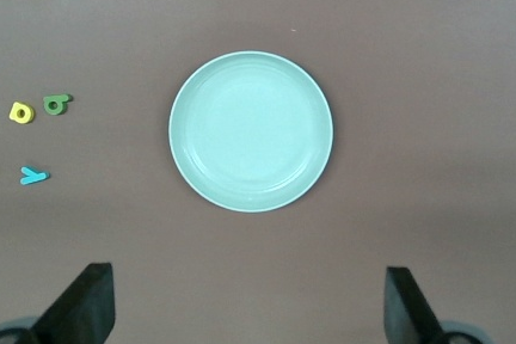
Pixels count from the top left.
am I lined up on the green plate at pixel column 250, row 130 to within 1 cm Nope.
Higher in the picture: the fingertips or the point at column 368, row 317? The fingertips.
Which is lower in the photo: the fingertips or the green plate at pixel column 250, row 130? The fingertips.
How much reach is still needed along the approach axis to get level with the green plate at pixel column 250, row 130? About 41.7 cm.
